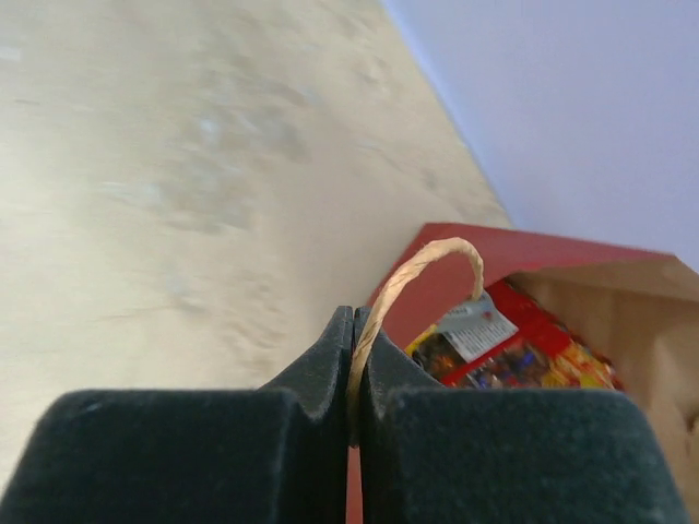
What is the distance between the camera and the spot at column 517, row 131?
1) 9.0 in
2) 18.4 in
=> 2
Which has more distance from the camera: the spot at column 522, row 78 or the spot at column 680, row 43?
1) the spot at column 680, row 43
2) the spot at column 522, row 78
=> 2
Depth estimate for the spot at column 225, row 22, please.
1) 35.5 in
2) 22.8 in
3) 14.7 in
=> 3
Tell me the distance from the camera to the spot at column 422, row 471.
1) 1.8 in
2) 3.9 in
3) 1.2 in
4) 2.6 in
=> 3
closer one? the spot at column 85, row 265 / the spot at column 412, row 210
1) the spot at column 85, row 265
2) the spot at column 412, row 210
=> 1
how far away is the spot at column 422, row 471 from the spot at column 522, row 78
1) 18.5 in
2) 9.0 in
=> 1
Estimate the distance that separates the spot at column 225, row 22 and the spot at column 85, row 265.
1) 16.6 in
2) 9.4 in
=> 2
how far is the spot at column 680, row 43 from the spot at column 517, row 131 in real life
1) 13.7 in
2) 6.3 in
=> 2
